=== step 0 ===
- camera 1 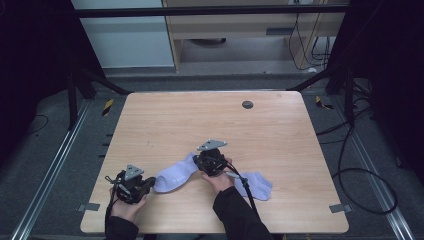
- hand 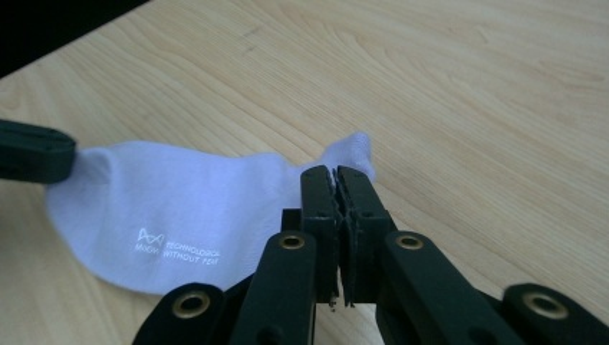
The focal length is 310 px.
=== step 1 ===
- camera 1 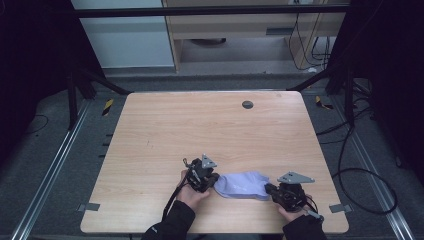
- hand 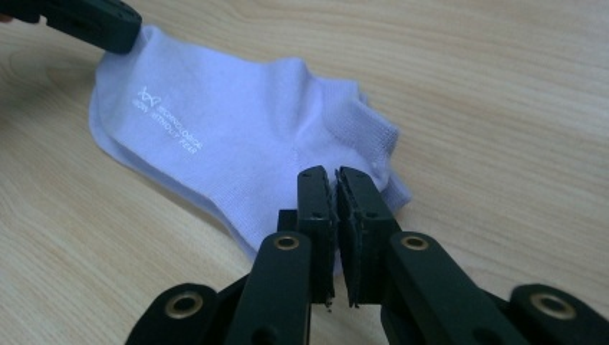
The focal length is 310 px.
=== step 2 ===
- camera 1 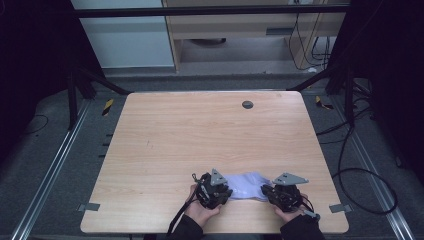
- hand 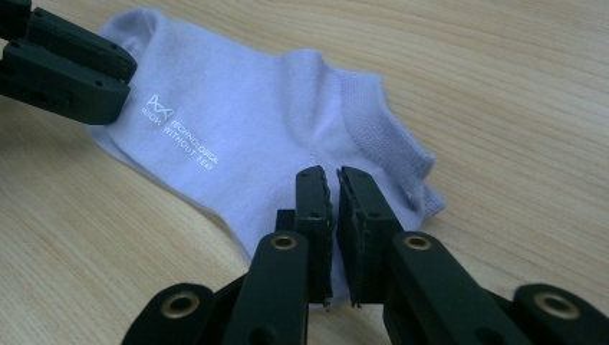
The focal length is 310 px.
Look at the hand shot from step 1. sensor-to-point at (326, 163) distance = 0.12 meters
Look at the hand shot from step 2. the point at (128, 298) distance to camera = 0.11 meters
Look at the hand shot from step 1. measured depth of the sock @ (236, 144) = 0.13 meters
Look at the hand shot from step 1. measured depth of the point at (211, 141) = 0.13 meters
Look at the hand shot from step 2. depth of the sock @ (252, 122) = 0.13 meters
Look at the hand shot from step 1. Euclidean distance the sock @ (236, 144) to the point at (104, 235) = 0.08 meters
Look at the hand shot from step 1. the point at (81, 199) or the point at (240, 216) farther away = the point at (81, 199)
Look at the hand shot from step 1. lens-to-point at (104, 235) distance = 0.14 meters
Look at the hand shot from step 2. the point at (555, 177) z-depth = 0.12 meters
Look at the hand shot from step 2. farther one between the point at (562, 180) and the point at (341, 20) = the point at (341, 20)
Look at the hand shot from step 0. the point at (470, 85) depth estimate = 0.21 meters
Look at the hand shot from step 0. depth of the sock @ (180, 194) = 0.17 meters
